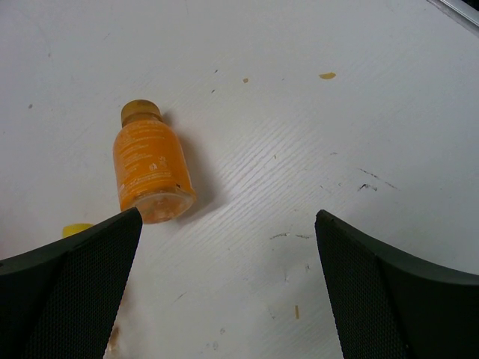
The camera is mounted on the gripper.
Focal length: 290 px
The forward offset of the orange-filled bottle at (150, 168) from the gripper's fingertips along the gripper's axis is 76mm.
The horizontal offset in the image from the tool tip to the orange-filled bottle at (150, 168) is 66mm to the left.
